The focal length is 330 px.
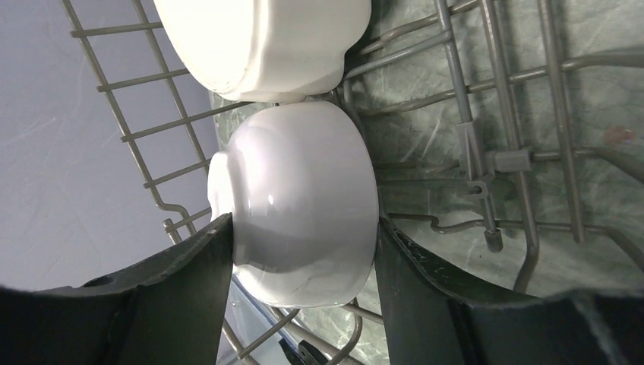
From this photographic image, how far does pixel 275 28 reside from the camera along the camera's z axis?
118mm

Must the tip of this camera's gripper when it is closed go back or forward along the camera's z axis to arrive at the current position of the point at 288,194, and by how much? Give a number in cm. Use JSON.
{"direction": "back", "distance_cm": 2.7}

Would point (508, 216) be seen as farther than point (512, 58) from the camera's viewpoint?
Yes

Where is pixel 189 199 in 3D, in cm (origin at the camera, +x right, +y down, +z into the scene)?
(-16.7, 1.9, 41.6)

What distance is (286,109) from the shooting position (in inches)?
5.56

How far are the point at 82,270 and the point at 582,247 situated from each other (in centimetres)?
44.1

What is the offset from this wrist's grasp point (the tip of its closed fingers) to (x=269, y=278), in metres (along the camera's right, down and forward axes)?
(-0.015, 0.021, -0.016)

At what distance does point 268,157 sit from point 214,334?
0.217 feet

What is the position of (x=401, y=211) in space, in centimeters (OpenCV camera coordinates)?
(4.5, 1.5, 18.6)

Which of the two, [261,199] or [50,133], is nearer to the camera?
[261,199]

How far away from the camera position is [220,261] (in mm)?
118

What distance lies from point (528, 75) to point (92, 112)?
1.125 feet

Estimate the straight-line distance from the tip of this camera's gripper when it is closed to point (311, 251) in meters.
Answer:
0.025

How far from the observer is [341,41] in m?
0.135

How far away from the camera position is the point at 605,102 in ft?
0.329

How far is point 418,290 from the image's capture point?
3.20 inches

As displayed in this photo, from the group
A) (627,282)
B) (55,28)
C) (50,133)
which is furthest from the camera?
(50,133)

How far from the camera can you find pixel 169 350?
0.080 m

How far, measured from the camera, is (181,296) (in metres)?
0.086

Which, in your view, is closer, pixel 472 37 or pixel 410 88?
pixel 472 37

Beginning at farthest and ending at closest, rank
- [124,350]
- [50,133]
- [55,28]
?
[50,133] > [55,28] > [124,350]

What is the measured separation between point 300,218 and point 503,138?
0.084 m

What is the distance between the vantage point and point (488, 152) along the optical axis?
0.130 metres

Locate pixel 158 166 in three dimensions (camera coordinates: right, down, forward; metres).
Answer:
(-0.184, -0.021, 0.369)

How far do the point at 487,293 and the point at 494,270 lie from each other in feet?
0.336

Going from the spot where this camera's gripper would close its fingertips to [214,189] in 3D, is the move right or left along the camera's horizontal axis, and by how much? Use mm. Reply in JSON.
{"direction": "left", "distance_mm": 43}

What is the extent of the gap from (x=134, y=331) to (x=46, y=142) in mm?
312
